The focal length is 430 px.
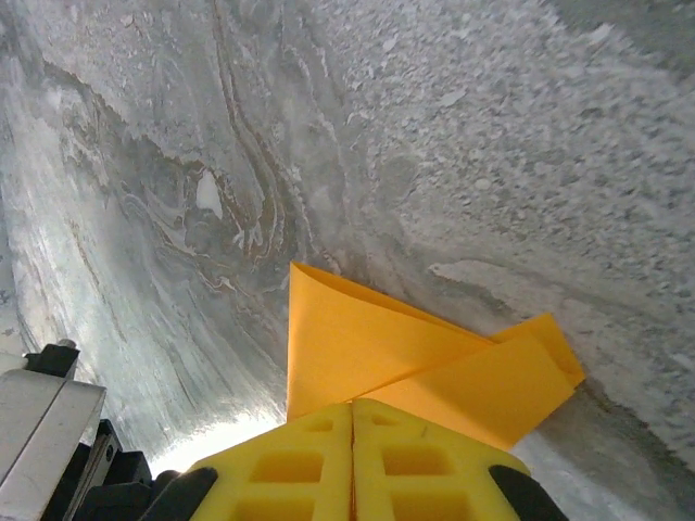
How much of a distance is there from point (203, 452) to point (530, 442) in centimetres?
18.5

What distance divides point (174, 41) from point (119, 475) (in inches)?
7.14

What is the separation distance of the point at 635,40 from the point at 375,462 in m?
0.081

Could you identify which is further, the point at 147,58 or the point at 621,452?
the point at 147,58

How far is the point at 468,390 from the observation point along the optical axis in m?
0.098

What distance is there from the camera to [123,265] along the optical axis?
0.263 meters

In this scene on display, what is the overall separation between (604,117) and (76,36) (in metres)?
0.301

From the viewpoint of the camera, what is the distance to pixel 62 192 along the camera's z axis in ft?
1.113

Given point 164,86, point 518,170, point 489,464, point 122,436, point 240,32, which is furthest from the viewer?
point 122,436

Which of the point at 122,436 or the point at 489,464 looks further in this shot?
the point at 122,436

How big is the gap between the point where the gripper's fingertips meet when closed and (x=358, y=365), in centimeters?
2.9

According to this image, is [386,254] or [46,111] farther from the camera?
[46,111]

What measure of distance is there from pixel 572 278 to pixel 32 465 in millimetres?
118

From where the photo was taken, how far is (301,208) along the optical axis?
0.446 feet

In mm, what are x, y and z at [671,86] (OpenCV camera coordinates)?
(52, -28, 67)

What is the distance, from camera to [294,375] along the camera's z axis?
0.142m

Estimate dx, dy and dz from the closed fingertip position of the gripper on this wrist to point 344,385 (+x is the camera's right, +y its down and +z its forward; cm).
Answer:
(-0.2, 0.2, 3.3)

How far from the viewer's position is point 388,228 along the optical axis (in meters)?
0.113

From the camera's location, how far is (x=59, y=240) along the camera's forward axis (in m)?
0.371

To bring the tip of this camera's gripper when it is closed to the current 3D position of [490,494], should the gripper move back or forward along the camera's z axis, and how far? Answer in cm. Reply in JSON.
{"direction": "back", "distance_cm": 3.7}

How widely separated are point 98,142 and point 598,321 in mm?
285

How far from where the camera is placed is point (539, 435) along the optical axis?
92 millimetres

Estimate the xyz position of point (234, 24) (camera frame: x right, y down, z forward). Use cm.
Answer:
(-4.0, -8.2, 14.5)

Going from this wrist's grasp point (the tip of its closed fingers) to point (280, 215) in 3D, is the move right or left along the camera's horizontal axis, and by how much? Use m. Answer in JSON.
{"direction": "left", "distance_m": 0.024}

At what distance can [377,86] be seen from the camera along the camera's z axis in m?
0.108

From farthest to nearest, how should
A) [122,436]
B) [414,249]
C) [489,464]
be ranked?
[122,436], [414,249], [489,464]

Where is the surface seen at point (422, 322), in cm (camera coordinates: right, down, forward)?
(1.8, 1.5, 10.6)
